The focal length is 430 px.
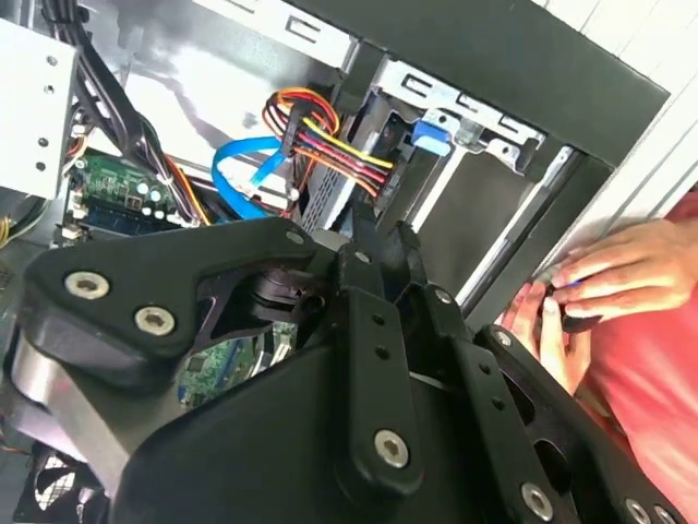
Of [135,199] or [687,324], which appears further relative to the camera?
[687,324]

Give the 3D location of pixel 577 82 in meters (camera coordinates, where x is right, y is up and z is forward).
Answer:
(0.092, 0.071, 0.170)

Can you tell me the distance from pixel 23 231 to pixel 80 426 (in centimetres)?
32.4

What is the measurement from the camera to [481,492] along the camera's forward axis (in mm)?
68

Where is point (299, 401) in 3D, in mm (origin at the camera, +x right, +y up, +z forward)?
(-8, -24, 73)

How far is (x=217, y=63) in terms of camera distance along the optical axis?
0.30 metres

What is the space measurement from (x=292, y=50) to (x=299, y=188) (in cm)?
10.4

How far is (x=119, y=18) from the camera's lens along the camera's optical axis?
227 millimetres

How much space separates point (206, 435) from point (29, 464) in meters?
0.39

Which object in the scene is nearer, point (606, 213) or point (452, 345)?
point (452, 345)

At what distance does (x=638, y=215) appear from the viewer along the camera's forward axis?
0.45 metres

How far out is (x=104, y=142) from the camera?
307mm

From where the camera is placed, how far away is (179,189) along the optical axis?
0.889ft

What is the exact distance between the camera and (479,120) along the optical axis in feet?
0.58

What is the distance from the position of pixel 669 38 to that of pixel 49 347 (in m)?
0.46

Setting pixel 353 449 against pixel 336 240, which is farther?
pixel 336 240

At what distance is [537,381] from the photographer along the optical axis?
0.339 feet

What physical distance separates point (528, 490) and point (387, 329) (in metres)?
0.04

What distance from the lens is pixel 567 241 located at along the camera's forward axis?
0.45m

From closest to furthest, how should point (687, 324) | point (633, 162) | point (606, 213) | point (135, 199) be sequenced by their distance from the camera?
1. point (135, 199)
2. point (633, 162)
3. point (606, 213)
4. point (687, 324)

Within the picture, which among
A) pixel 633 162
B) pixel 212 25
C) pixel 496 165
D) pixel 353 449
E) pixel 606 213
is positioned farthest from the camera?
pixel 606 213

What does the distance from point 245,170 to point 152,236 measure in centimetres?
27.4

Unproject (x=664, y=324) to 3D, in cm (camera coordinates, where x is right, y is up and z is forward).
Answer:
(43.2, -8.8, 58.1)
